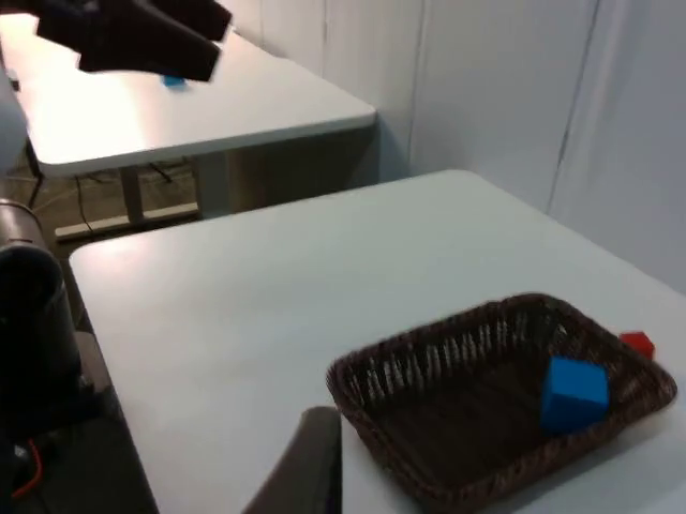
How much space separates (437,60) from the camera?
118.0 centimetres

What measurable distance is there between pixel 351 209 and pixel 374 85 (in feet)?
1.550

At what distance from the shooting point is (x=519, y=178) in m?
1.074

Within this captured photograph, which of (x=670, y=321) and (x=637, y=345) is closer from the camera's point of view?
(x=637, y=345)

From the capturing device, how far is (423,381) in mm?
666

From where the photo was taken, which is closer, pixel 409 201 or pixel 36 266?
pixel 36 266

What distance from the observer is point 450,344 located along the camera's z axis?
0.679 m

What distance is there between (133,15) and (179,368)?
16.48 inches

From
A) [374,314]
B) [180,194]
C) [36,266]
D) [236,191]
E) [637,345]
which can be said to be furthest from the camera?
[180,194]

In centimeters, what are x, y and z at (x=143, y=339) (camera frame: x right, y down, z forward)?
(-22.4, 7.3, 73.9)

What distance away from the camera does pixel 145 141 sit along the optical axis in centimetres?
121.6

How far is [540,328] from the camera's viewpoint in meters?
0.723

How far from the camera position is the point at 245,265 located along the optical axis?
0.878 meters

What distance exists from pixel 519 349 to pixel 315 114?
2.728 feet

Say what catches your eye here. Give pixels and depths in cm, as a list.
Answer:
- basket [429,347]: 66.6 cm
- block [573,395]: 59.6 cm

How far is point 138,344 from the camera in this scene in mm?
731

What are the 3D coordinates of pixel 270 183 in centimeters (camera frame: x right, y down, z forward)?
(-22.0, -28.6, 202.0)

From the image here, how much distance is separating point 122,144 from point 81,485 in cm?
75.8
